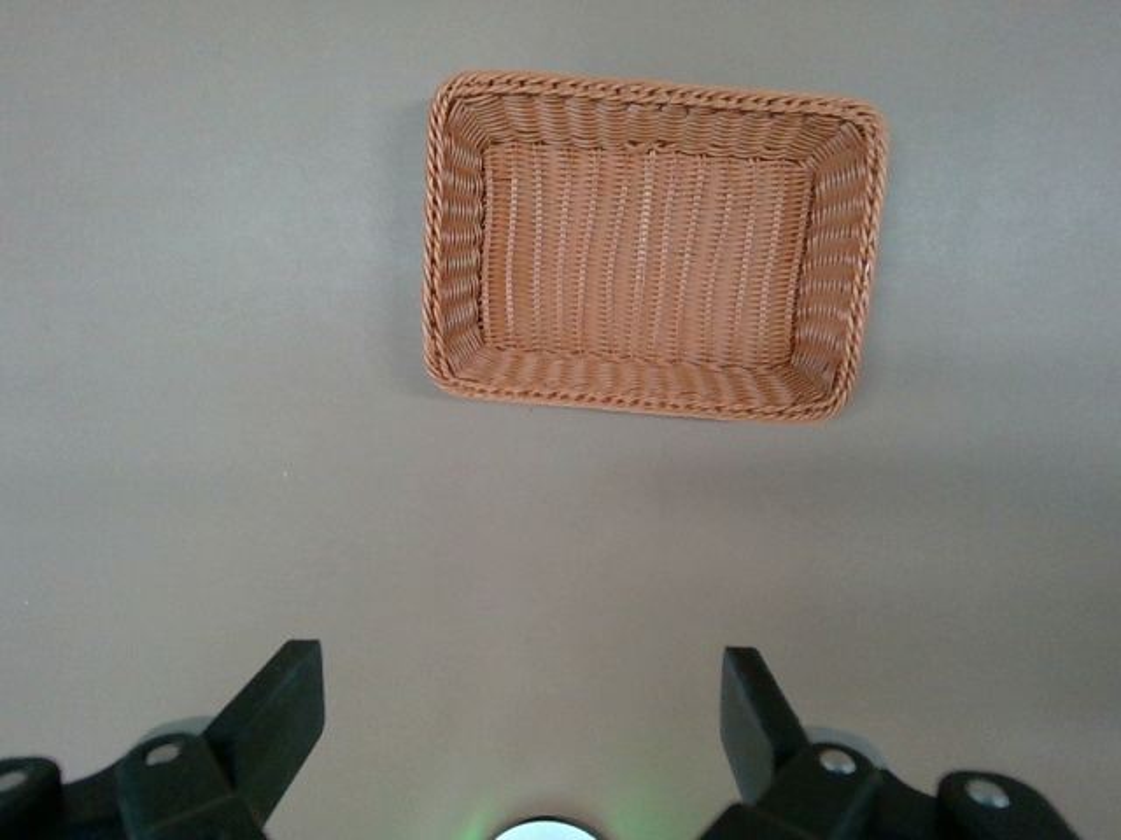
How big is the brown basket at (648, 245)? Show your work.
Real span ≈ 34.3 cm
Edge pixels: (426, 229), (873, 265)
Apparent span = √((873 - 426)² + (265 - 229)²) = 448 px
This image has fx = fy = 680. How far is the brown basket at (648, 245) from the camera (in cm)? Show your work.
Distance = focal length · real span / apparent span = 680 · 34.3 / 448 = 52.1 cm
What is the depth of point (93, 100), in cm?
56.6
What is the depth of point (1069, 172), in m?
0.560
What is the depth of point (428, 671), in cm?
66.4
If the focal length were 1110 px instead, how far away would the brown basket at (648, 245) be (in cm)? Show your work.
Distance = focal length · real span / apparent span = 1110 · 34.3 / 448 = 85.0 cm
